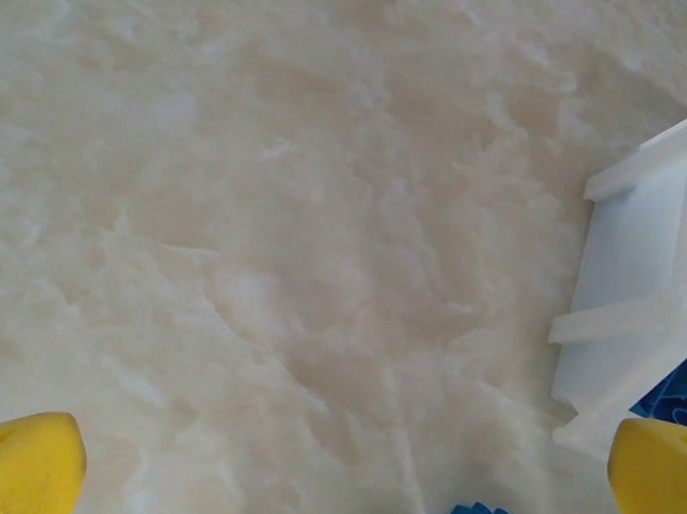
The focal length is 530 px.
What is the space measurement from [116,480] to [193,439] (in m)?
0.031

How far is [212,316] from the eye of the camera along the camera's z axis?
22.5 centimetres

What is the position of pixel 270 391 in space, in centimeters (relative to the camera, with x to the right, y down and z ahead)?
(-3.1, 5.7, 22.4)

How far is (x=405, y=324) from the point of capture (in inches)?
9.92

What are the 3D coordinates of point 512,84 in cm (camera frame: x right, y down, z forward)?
(10.1, -10.3, 31.5)

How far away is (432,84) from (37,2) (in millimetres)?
199

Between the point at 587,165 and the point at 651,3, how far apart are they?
0.531 ft

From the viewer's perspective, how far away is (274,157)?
9.99 inches

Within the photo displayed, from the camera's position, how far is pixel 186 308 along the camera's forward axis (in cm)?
22.3

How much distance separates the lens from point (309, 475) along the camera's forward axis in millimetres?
220

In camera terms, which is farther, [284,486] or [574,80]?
[574,80]

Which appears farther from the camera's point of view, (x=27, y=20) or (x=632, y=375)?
(x=27, y=20)

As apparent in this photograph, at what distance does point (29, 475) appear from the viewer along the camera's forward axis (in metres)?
0.079

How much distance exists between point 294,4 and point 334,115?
0.067 metres

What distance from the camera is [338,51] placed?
0.282 m

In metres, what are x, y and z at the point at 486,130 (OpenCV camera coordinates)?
(0.081, -0.072, 0.299)

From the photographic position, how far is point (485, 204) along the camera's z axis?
28.5 cm

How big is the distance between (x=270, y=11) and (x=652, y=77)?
26.2 centimetres

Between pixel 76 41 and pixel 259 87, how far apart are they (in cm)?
8.5

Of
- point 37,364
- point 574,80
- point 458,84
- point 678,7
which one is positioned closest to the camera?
point 37,364

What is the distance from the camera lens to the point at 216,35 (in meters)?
0.261

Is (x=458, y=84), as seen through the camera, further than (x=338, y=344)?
Yes

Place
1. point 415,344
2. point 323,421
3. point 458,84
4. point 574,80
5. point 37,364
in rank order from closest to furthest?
point 37,364 < point 323,421 < point 415,344 < point 458,84 < point 574,80
